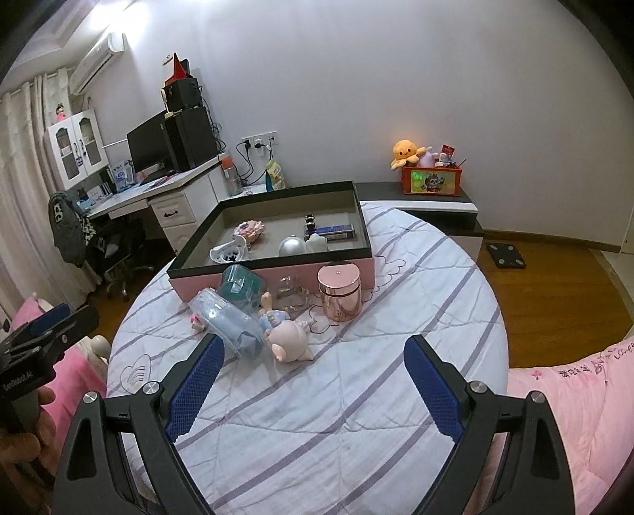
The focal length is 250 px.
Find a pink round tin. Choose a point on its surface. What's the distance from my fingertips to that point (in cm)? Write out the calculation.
Where the fingertips would meet: at (314, 339), depth ≈ 12.9 cm
Pink round tin: at (340, 279), depth ≈ 24.6 cm
Forward = object depth − fingertip depth = 24.6 − 12.9 = 11.7 cm
Right of the fingertips ≈ 2.7 cm
Down from the fingertips ≈ -2.8 cm
Total distance = √(forward² + right² + down²) = √(11.7² + 2.7² + (-2.8)²) = 12.3 cm
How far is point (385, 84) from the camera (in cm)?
100.2
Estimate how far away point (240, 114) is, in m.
1.262
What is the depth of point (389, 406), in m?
0.178
